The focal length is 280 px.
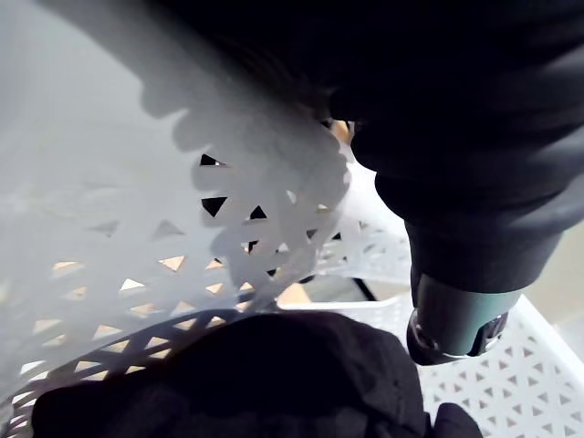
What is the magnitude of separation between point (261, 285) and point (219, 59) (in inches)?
3.49

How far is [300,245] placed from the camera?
11.3 centimetres

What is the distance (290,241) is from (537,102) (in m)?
0.083

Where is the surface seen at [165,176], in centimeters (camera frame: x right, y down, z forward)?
(-3.8, -1.4, 7.8)

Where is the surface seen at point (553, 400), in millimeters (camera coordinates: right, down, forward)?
(181, 124, 191)

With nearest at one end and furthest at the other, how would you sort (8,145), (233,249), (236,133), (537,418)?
1. (8,145)
2. (236,133)
3. (233,249)
4. (537,418)

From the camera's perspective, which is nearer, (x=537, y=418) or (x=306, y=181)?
(x=306, y=181)

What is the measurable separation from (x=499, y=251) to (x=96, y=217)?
3.60 inches

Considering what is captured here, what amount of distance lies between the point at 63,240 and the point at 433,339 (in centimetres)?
10.6

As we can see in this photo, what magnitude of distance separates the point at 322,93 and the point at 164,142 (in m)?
0.041

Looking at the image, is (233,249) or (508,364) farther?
(508,364)

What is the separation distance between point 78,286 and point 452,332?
0.103 meters

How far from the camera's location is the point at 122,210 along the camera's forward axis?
6.9cm

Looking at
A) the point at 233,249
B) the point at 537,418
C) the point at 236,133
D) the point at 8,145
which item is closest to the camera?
the point at 8,145

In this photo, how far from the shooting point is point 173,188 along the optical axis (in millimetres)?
80

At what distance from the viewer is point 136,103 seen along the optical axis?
0.198 ft

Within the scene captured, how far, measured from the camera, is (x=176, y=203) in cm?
8.1

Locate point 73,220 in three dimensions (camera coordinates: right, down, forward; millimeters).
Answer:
(-50, -1, 61)

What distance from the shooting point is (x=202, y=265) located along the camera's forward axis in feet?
0.325

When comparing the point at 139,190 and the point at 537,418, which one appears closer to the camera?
the point at 139,190

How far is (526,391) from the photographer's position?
0.203 meters

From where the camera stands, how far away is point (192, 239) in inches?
3.62

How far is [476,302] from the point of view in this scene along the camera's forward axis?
7.7 centimetres
